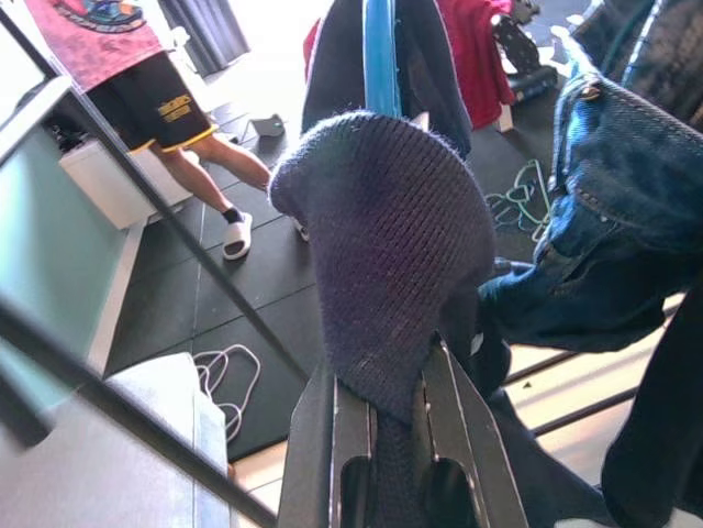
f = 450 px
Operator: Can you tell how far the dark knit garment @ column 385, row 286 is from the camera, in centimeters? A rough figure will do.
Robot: I'd say 8 cm.
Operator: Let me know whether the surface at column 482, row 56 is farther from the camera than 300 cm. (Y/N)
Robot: N
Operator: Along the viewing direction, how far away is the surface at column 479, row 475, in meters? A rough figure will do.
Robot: 0.06 m from the camera.
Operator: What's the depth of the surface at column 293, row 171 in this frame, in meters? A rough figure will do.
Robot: Somewhere near 0.08 m.
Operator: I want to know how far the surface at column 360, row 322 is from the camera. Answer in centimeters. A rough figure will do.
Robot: Roughly 8 cm.
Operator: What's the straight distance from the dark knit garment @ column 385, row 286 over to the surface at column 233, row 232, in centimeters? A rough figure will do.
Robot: Approximately 157 cm.
